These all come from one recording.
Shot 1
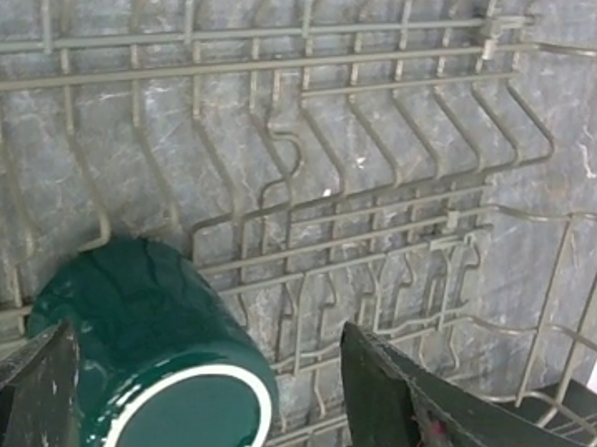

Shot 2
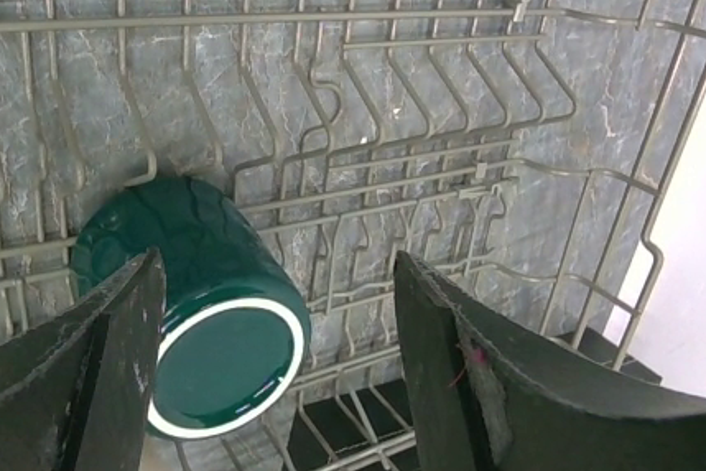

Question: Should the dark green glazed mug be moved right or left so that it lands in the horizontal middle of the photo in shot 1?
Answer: right

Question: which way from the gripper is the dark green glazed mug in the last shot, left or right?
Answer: left

